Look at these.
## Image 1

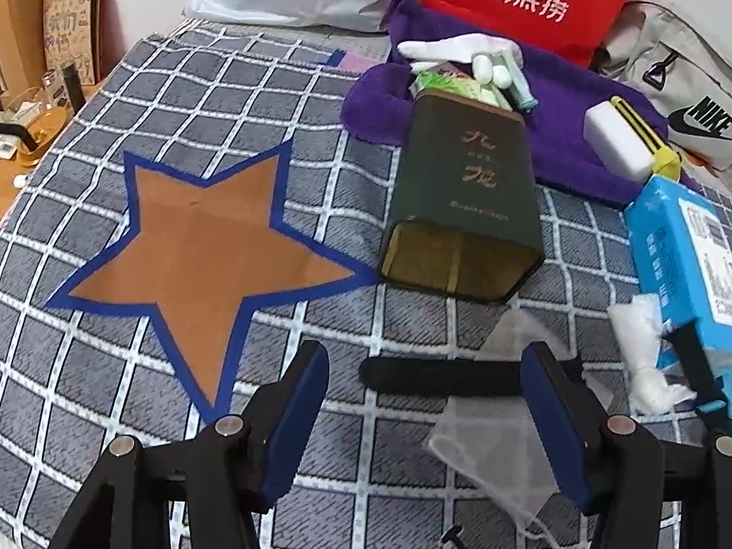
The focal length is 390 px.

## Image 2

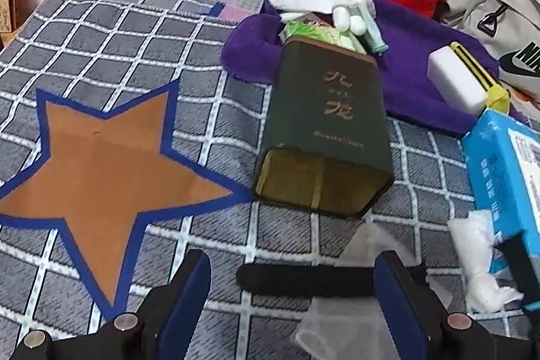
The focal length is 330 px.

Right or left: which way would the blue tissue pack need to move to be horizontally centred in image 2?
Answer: left
